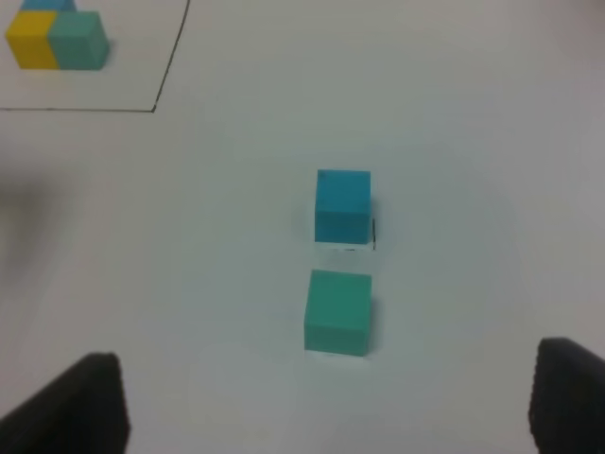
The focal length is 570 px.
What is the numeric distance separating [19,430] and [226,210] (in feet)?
1.24

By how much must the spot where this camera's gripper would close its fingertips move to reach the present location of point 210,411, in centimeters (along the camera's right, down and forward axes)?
(-6.1, 8.4, 23.9)

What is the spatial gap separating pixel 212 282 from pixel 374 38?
33.0 centimetres

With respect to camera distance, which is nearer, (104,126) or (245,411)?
(245,411)

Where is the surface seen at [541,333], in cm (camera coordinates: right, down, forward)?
(16.0, 7.1, 39.3)

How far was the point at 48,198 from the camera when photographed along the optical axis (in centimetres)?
47.0

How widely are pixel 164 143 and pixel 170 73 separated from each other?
0.10 meters

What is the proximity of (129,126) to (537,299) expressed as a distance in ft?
1.21

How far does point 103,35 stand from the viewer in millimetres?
569

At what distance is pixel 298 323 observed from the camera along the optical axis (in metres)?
0.40

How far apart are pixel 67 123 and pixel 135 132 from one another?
0.212ft

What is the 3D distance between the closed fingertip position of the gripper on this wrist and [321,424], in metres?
0.25

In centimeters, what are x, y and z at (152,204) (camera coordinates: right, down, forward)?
(-12.3, -1.9, 46.6)

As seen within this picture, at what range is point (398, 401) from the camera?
1.195 feet

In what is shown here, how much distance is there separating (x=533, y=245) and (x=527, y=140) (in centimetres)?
11.6

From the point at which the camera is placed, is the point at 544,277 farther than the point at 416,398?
Yes

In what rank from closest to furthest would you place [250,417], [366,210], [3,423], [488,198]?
[3,423] → [250,417] → [366,210] → [488,198]

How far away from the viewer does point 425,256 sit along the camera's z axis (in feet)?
1.42

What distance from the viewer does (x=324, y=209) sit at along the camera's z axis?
1.355 ft

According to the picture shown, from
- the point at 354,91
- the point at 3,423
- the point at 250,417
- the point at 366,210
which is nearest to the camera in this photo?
the point at 3,423

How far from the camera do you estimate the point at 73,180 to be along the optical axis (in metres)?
0.48

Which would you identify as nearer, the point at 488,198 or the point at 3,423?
the point at 3,423

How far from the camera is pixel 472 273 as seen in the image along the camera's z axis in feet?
1.39

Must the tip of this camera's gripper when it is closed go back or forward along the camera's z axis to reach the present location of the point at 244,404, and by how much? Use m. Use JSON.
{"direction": "forward", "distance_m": 0.243}

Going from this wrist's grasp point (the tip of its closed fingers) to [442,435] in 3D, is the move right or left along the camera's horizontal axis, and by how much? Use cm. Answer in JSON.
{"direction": "right", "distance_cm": 8.1}

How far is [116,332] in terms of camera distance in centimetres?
39.4

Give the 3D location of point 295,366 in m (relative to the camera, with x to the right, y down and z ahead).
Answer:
(-0.006, 0.091, 0.379)
